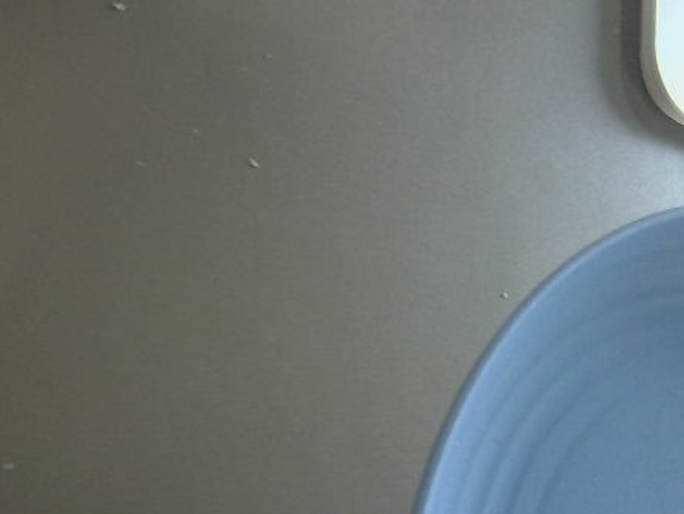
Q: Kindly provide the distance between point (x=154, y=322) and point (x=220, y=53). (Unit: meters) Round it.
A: 0.10 meters
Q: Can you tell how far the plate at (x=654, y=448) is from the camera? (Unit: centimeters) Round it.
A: 20 centimeters
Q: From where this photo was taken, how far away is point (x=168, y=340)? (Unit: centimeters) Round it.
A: 24 centimeters
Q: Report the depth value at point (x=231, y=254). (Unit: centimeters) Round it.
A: 25 centimeters
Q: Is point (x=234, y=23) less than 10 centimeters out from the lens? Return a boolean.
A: False
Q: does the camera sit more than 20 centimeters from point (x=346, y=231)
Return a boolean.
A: True
